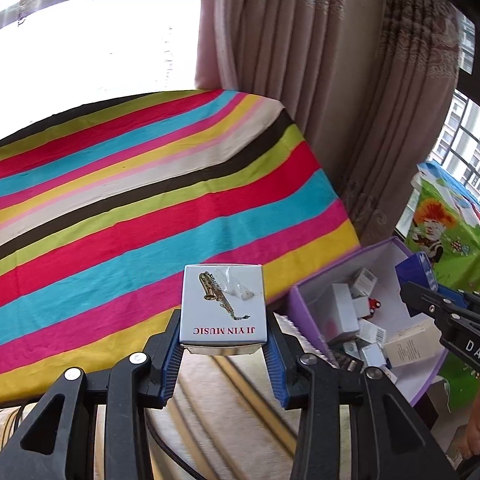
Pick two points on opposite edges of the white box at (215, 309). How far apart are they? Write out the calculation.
Actual span ~ 3.8 cm
Edge pixels: (181, 309), (265, 309)
Span in pixels = 265 - 181 = 84 px
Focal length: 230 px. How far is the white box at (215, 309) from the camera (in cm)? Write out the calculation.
Depth = focal length * actual span / span in pixels = 230 * 3.8 / 84 = 10.4 cm
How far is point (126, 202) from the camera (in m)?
0.37
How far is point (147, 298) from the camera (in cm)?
25.8
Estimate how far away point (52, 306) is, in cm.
23.3
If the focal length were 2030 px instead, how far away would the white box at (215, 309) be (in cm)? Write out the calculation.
Depth = focal length * actual span / span in pixels = 2030 * 3.8 / 84 = 91.8 cm
